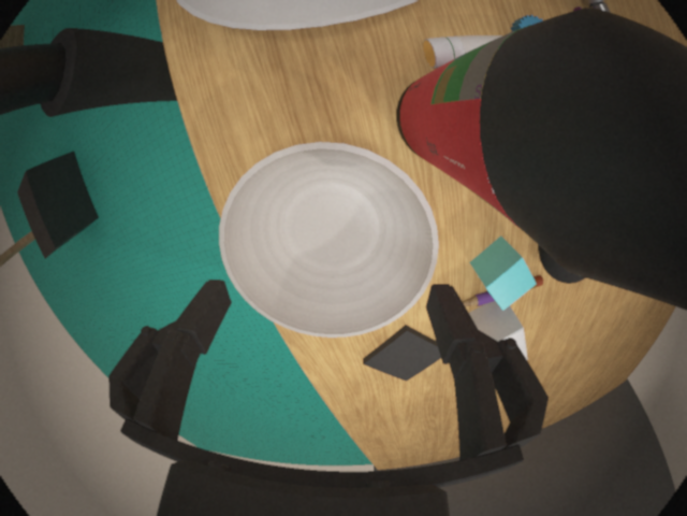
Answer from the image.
1. How big is the gap between the gripper tips and the spot at pixel x=231, y=238?
Approx. 67 millimetres.
2. Side offset from my fingertips to the bottle?
Right 38 millimetres.
3. left/right + up/down from the gripper's centerline to the tile at x=404, y=354
Right 64 millimetres and down 122 millimetres.
4. Would you say the cube at x=502, y=272 is less than 200 millimetres from the gripper's fingertips?
Yes.
